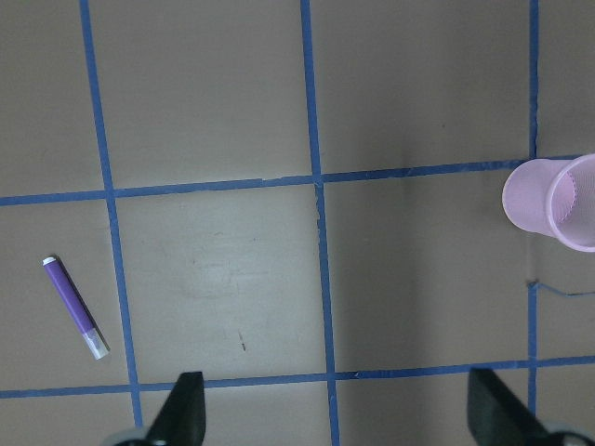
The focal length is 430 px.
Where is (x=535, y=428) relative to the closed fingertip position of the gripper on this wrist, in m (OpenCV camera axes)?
(0.048, -0.005, -0.050)

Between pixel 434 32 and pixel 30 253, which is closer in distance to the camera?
pixel 434 32

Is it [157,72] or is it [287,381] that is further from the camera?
[287,381]

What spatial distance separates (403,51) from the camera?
47.0cm

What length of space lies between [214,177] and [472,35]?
0.324 meters

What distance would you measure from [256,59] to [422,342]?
37.9 cm

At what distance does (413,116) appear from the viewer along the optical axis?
0.480 metres

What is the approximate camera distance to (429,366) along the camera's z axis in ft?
1.702

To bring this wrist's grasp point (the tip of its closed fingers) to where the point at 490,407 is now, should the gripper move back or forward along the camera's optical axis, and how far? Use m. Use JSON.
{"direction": "back", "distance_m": 0.032}

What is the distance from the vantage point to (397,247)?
50.0 centimetres

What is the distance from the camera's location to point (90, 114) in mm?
487

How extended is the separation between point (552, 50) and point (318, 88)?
0.844 feet

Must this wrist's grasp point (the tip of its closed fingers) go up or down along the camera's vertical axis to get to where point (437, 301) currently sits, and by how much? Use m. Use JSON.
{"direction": "down", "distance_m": 0.033}

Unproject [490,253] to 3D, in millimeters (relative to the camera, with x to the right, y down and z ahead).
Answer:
(220, 33, 498)

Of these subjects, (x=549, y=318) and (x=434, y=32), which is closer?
(x=434, y=32)

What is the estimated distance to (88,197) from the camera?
0.500m

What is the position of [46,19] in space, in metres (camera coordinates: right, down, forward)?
(-0.279, -0.226, 0.474)

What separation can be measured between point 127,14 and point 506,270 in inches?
20.25

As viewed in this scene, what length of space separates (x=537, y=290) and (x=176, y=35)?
1.649ft

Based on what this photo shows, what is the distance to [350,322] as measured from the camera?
51.4 centimetres

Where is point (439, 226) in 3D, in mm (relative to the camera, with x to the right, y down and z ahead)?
(160, 2, 495)

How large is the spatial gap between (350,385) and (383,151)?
282 millimetres

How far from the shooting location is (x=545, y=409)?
0.523m

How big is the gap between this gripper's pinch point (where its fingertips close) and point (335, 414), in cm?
41.1

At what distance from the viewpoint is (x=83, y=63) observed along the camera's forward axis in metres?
0.479
